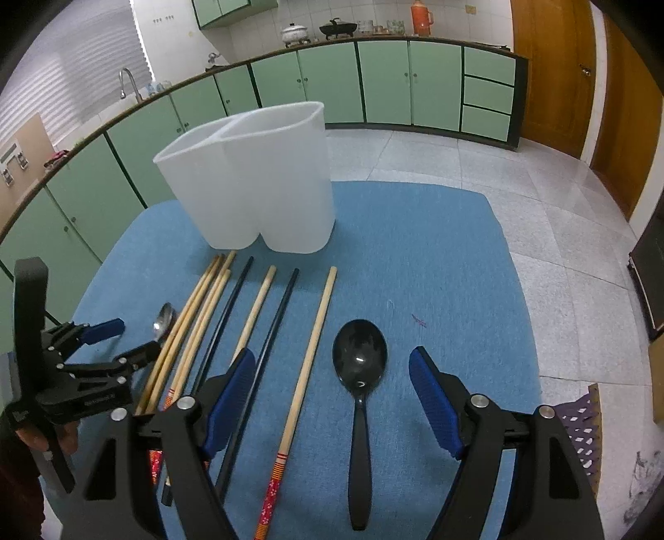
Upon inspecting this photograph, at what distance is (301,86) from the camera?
62.27 inches

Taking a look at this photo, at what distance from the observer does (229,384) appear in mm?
82

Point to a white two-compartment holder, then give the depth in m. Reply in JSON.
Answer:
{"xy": [257, 187], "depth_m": 0.167}

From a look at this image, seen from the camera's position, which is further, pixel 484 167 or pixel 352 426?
pixel 484 167

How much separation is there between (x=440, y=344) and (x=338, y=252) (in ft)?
0.385

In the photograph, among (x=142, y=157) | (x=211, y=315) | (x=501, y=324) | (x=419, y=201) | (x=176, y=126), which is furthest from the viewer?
(x=176, y=126)

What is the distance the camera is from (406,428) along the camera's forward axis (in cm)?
13.1

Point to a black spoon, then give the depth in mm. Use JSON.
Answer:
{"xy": [360, 359], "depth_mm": 150}

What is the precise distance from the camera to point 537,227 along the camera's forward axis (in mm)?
881

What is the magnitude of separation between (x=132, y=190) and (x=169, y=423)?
158.3 centimetres

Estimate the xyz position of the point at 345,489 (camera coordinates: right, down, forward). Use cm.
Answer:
(0.8, 12.0, 11.2)

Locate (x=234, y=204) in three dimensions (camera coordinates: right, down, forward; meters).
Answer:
(-0.084, -0.067, 0.201)

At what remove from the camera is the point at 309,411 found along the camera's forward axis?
14.6 centimetres

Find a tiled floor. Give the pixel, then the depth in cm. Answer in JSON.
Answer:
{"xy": [519, 175], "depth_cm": 115.6}

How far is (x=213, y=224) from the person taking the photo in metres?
0.216

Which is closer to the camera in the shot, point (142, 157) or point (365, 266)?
point (365, 266)

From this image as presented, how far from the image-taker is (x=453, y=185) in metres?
1.122

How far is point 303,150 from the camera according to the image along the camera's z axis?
15.2 cm

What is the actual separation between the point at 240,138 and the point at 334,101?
1.998m

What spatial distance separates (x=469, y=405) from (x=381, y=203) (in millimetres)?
233
